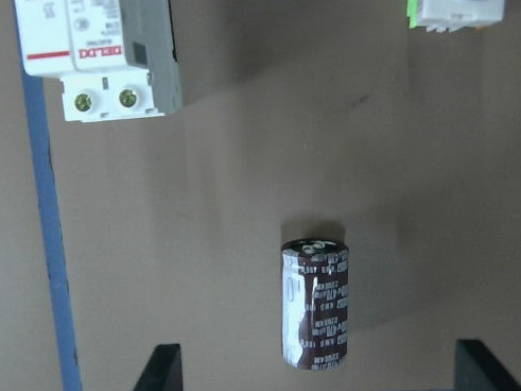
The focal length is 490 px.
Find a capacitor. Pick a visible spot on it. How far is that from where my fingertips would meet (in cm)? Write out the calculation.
Where the fingertips would meet: pixel (314, 357), depth ≈ 16.0 cm
Capacitor: pixel (314, 261), depth ≈ 20.5 cm
Forward = object depth − fingertip depth = 20.5 − 16.0 = 4.5 cm
Right of the fingertips ≈ 0.3 cm
Down from the fingertips ≈ -2.4 cm
Distance = √(forward² + right² + down²) = √(4.5² + 0.3² + (-2.4)²) = 5.1 cm
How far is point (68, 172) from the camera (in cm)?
23.6
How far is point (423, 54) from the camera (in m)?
0.218
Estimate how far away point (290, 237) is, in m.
0.234
